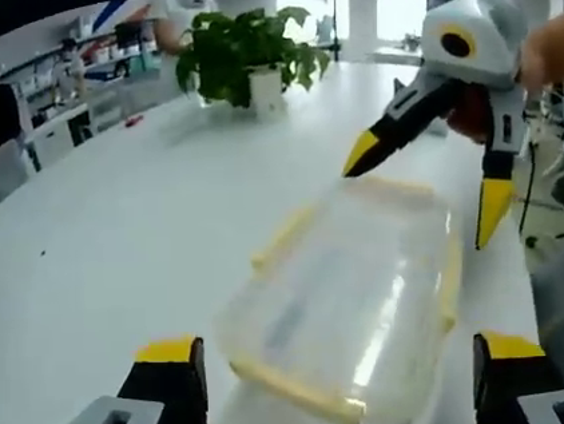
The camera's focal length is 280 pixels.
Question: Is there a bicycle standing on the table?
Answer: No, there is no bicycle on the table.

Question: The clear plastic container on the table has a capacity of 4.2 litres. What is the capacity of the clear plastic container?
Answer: 4.2 litres

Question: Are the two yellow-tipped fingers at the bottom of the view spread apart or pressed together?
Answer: They are spread apart.

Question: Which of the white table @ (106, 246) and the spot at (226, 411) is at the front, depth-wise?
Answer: The spot at (226, 411).

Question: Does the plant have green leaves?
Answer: Yes, the plant's leaves are green.

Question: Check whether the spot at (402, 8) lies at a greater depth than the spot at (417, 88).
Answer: Yes.

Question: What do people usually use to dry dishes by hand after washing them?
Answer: A tea towel

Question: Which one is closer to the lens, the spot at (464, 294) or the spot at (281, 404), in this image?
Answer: The spot at (281, 404).

